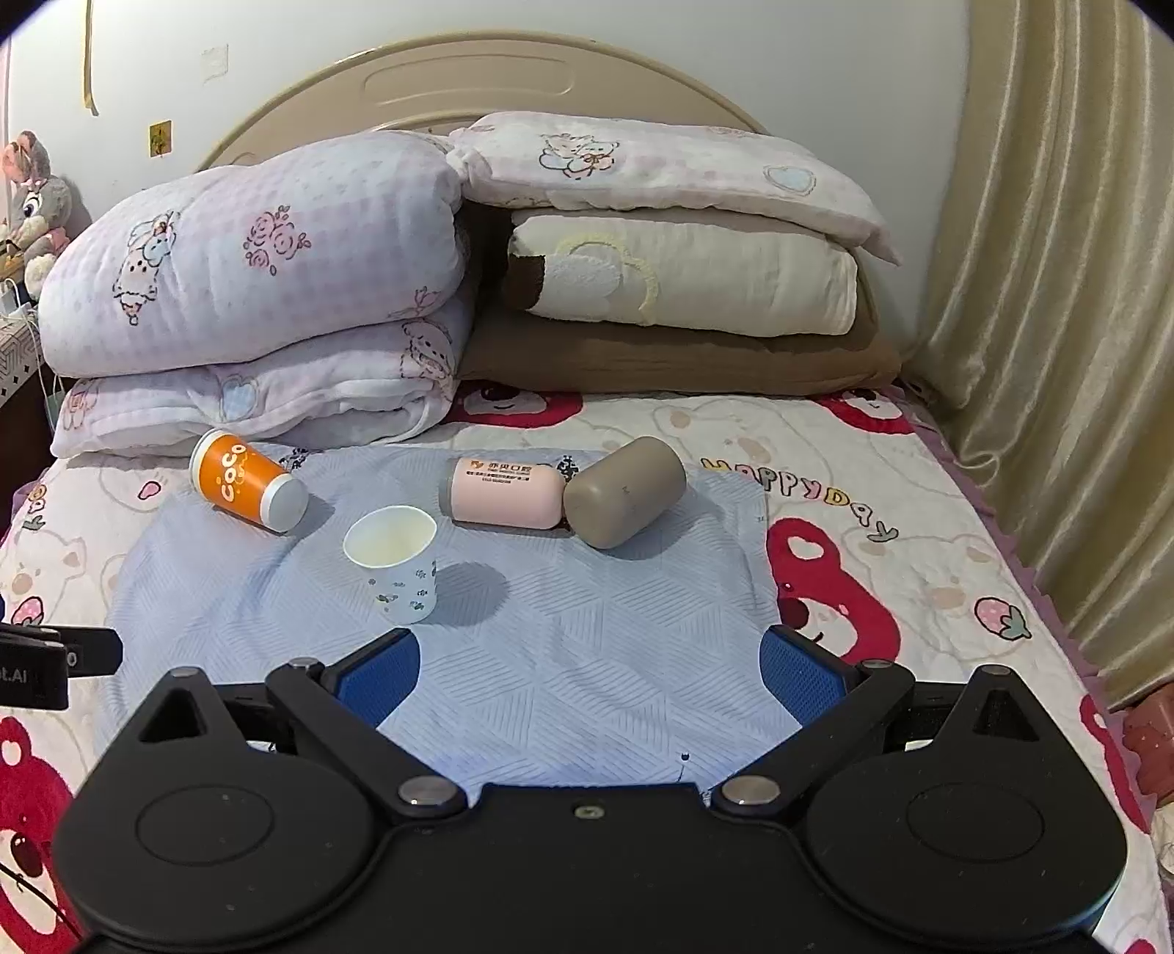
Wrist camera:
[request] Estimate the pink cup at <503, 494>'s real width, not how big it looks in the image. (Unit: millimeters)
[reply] ~61 mm.
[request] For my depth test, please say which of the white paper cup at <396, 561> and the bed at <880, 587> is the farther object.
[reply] The bed.
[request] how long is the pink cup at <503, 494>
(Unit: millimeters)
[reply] ~107 mm.
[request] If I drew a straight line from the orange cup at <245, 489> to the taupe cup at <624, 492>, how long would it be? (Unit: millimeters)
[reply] ~381 mm.
